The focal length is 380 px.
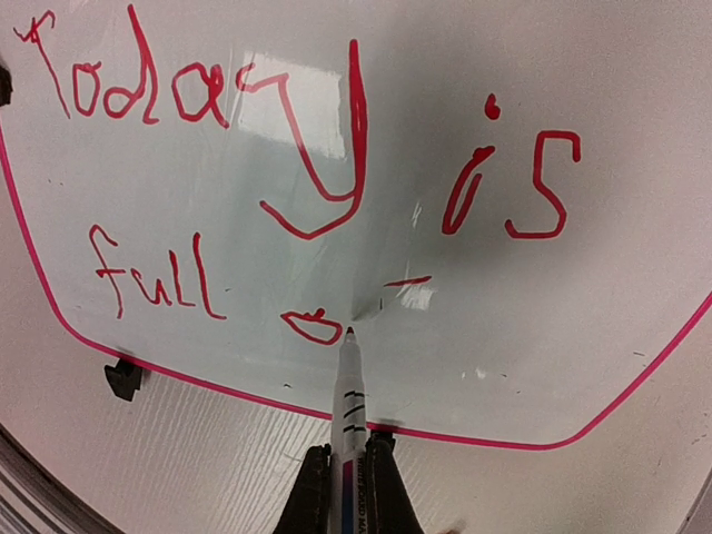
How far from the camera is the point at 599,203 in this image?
11.3 cm

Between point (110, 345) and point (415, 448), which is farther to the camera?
point (415, 448)

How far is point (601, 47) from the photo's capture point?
8.3cm

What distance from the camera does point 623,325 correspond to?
0.143 metres

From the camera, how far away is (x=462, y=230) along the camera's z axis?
0.129m

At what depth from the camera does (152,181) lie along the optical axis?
134 millimetres

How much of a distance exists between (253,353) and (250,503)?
5.14 inches

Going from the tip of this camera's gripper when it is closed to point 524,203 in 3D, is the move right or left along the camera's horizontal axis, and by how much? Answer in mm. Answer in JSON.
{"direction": "right", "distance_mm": 60}

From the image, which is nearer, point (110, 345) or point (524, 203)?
point (524, 203)

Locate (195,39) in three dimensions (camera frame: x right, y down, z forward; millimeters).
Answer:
(-48, -71, 100)

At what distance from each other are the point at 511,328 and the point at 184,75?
0.522 feet

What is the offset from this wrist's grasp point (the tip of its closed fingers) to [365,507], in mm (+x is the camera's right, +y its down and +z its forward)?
(4, 0, -22)

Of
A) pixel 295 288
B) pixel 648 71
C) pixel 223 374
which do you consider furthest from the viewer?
pixel 223 374

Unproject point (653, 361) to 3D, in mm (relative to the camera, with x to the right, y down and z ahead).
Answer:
(161, 51, 154)

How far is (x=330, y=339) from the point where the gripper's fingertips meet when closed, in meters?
0.079

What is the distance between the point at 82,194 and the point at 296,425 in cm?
18.5

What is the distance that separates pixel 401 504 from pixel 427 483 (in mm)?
194

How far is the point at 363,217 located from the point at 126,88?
0.099 m

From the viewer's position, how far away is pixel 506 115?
0.103m

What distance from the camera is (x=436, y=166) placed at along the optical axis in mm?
116

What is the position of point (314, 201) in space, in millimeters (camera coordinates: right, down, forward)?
(-12, -22, 131)

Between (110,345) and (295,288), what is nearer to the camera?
(295,288)

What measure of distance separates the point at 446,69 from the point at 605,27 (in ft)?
0.171

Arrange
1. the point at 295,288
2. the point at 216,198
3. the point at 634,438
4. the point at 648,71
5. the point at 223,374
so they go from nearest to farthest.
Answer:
the point at 648,71, the point at 216,198, the point at 295,288, the point at 223,374, the point at 634,438

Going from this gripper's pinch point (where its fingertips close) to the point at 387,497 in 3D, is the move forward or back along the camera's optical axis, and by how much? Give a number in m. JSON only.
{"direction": "back", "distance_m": 0.025}

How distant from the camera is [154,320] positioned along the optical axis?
184mm

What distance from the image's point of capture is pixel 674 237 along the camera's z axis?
11.3 centimetres
